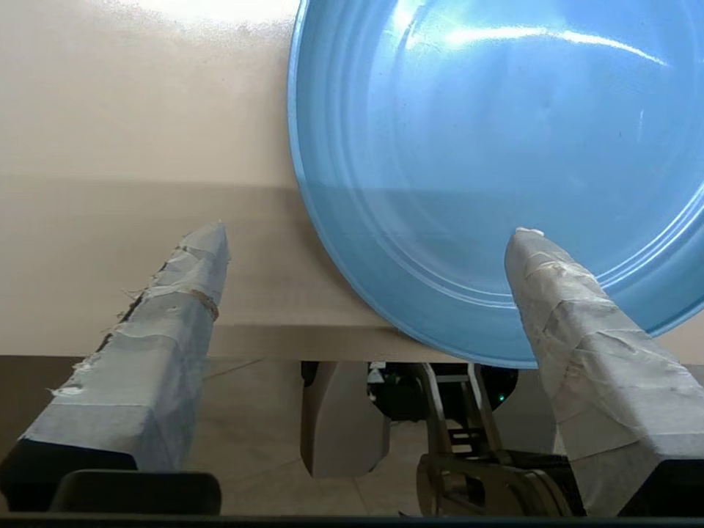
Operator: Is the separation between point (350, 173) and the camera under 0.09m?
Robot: nope
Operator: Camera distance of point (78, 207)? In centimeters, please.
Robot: around 17.6cm
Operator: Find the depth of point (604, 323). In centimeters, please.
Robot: around 10.3cm
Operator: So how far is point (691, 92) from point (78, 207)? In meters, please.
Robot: around 0.242m
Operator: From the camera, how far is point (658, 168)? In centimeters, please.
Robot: around 20.0cm
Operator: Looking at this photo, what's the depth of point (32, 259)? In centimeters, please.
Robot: around 18.0cm
